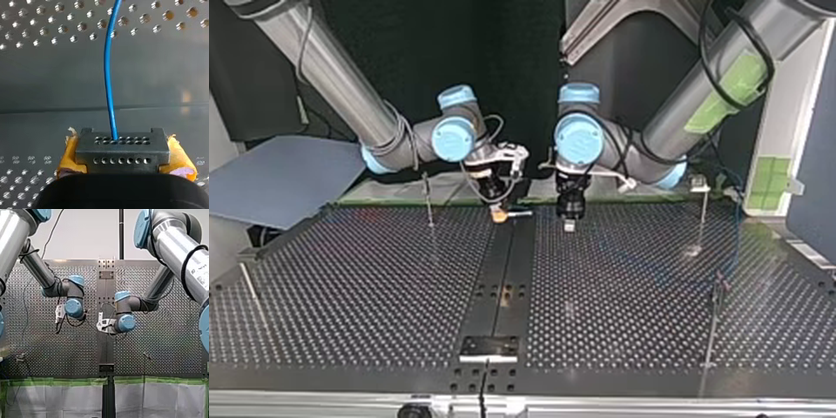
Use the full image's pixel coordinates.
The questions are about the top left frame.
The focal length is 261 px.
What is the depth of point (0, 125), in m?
0.293
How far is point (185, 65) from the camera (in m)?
0.232
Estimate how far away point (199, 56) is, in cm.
22.8
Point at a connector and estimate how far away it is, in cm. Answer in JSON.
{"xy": [123, 147], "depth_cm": 11.5}
